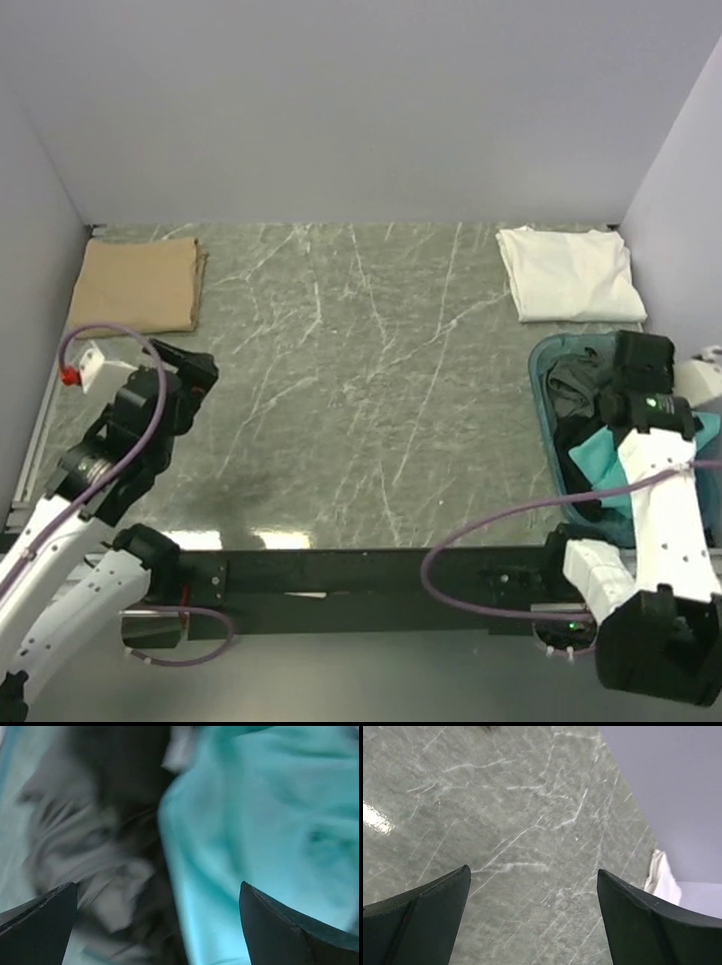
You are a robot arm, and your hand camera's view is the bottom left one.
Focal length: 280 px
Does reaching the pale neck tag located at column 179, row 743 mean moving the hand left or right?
For the pale neck tag located at column 179, row 743, it's right.
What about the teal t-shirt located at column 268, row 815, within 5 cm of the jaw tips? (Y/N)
N
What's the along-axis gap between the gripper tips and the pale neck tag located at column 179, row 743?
It's 4 in.
